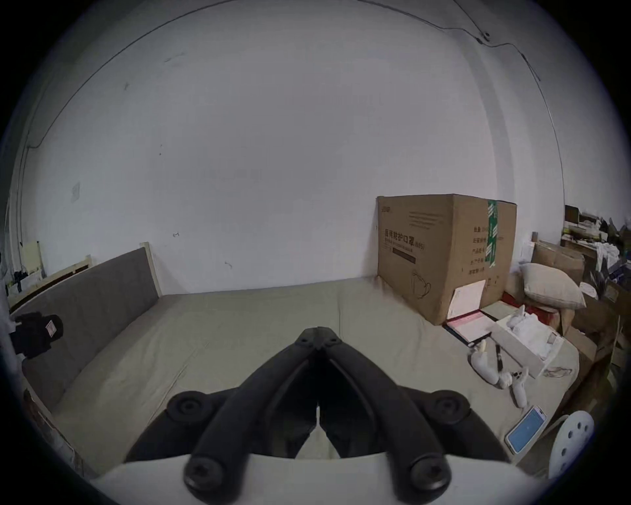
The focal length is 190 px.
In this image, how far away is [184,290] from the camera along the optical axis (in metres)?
1.040

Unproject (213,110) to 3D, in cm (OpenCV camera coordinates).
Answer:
(-61.5, -85.7, 79.9)

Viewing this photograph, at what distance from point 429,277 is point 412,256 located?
0.147 meters

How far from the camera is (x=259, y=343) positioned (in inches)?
23.78

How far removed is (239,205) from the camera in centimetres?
97.4

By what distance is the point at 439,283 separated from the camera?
59.1cm

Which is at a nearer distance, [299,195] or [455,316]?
[455,316]

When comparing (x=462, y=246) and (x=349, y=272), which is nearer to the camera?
(x=462, y=246)

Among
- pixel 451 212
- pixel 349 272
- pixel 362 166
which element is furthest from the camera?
pixel 349 272

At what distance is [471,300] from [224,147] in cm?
144.9

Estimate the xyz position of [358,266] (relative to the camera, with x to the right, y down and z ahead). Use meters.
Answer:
(0.271, 0.088, 1.156)

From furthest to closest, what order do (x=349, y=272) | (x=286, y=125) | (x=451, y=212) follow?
(x=349, y=272), (x=286, y=125), (x=451, y=212)

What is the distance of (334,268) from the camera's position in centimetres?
113.6

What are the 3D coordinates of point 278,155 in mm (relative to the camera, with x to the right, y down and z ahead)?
(-205, -539, 935)

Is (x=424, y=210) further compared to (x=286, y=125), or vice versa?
(x=286, y=125)

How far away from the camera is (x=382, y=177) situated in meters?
1.036

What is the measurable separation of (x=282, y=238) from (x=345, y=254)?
38.8 cm

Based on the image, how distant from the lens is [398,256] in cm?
90.0

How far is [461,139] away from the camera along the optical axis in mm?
1017

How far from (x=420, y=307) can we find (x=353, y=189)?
28.69 inches

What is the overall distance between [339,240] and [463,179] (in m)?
1.155

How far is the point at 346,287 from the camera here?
103.2cm

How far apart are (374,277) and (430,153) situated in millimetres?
963
